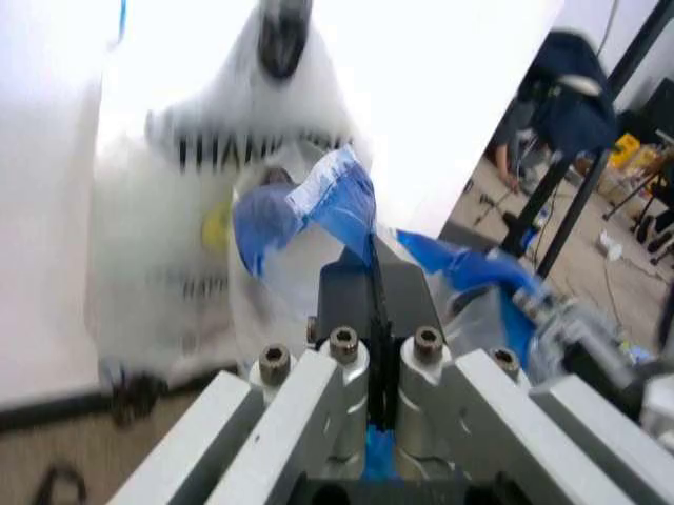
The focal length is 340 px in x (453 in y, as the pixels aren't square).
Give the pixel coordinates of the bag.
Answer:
(316, 204)

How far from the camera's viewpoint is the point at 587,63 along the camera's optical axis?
3.371ft

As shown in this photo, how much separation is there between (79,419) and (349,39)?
0.617 meters

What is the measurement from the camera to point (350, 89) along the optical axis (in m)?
0.469

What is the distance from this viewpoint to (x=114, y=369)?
40.5 centimetres

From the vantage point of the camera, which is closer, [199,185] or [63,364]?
[199,185]

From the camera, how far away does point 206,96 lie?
35.8 cm

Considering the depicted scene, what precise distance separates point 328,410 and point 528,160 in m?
3.162

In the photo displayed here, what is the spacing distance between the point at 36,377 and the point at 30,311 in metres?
0.103

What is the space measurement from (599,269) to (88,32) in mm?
2941

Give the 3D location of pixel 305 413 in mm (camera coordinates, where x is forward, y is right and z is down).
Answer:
(67, -6, 23)

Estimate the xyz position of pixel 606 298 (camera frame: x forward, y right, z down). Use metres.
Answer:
(2.100, 1.683, 0.203)

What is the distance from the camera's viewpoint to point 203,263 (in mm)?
434

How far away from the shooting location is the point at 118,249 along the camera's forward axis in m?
0.374

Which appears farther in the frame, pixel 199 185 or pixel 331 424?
pixel 199 185

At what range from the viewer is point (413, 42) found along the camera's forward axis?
49.4cm

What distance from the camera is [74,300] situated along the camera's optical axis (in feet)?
1.489

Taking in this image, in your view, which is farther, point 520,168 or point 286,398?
point 520,168
